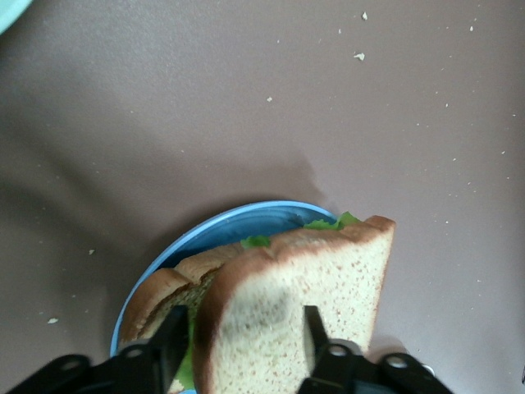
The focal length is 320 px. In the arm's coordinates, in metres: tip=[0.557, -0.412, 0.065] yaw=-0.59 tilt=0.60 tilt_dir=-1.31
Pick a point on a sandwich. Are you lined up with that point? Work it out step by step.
Sandwich: pixel (244, 290)
Where the gripper would land if lowered vertically: (245, 320)
Error right in the picture ≈ -0.002 m
Error up in the picture ≈ 0.029 m
Picture right, in the arm's axes = (cos(yaw), sin(yaw)) = (cos(-0.59), sin(-0.59)) = (0.831, -0.556)
Picture up, in the arm's axes = (-sin(yaw), cos(yaw)) = (0.556, 0.831)
Move = error right × picture right + error up × picture up = -0.002 × (0.831, -0.556) + 0.029 × (0.556, 0.831) = (0.014, 0.025) m
New position = tip + move = (0.557, -0.412) + (0.014, 0.025) = (0.571, -0.387) m
Length of the move = √(0.014² + 0.025²) = 0.029 m
Lined up (within 0.02 m)? 0.029 ≥ 0.02, so no
